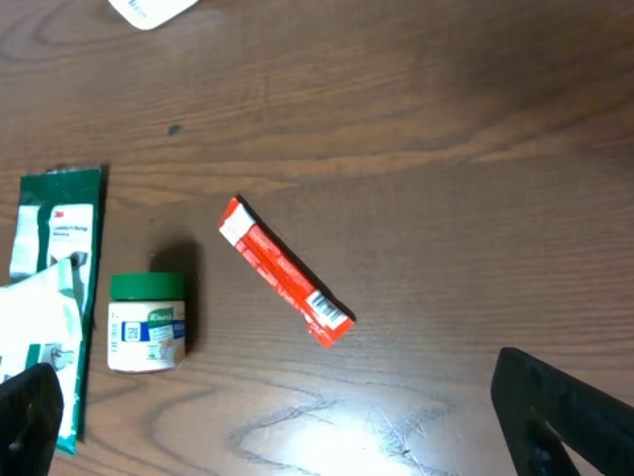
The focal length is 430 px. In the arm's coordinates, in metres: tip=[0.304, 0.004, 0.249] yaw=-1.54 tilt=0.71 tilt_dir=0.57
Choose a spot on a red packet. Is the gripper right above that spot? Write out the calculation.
Red packet: at (328, 321)
Going straight down, the gripper lands at: (405, 332)
Gap right in the picture ≈ -0.058 m
Gap up in the picture ≈ 0.008 m
Picture right, in the arm's axes = (cos(yaw), sin(yaw)) = (cos(-1.54), sin(-1.54)) = (0.031, -1.000)
Picture up, in the arm's axes = (-sin(yaw), cos(yaw)) = (1.000, 0.031)
Move = gap right · picture right + gap up · picture up = -0.058 · (0.031, -1.000) + 0.008 · (1.000, 0.031) = (0.006, 0.058) m
Goal = tip + move = (0.304, 0.004) + (0.006, 0.058) = (0.310, 0.062) m
Distance to move = √(0.006² + 0.058²) = 0.058 m
Lined up (within 0.02 m)? 0.058 ≥ 0.02, so no
